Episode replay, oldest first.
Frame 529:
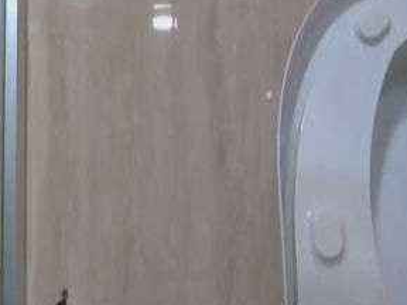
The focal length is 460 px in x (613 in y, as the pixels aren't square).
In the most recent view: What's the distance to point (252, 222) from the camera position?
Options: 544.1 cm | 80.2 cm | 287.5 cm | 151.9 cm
80.2 cm
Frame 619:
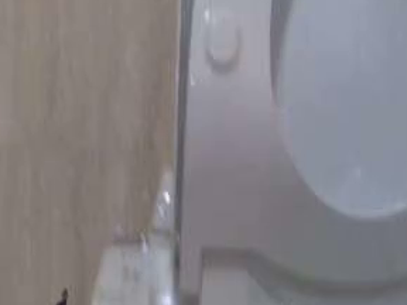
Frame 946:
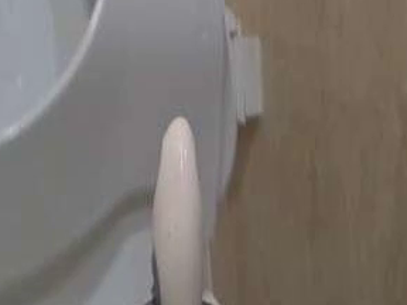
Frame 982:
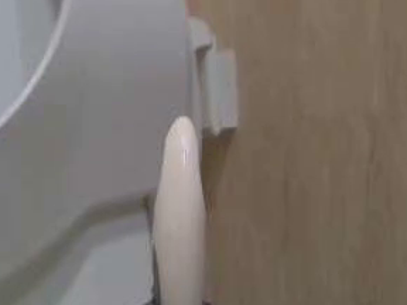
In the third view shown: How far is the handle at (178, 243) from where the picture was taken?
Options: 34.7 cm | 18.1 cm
18.1 cm
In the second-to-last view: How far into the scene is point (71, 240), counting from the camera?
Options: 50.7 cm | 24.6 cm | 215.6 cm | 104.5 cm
24.6 cm
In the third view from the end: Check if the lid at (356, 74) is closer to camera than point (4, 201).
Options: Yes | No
Yes
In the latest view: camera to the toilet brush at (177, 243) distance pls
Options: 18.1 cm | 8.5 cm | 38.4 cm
18.1 cm
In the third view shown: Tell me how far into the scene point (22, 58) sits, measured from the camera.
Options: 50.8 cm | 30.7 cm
30.7 cm
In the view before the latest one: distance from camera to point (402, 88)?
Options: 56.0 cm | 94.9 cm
56.0 cm
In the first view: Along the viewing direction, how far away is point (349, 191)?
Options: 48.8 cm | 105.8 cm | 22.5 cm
48.8 cm
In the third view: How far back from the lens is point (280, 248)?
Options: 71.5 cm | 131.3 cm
71.5 cm
